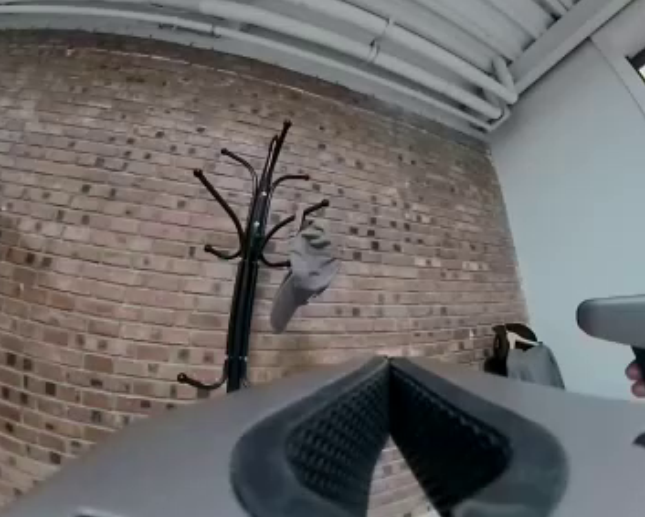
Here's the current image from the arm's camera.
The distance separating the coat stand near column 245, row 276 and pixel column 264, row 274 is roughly 32.9 centimeters.
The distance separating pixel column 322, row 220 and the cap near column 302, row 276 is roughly 60.0 centimeters.
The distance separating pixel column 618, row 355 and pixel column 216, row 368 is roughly 173.1 centimeters.
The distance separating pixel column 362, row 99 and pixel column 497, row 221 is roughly 117.8 centimeters.
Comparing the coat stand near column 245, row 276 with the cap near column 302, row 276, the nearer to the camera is the cap.
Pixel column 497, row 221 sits 153.8 centimeters from the camera.
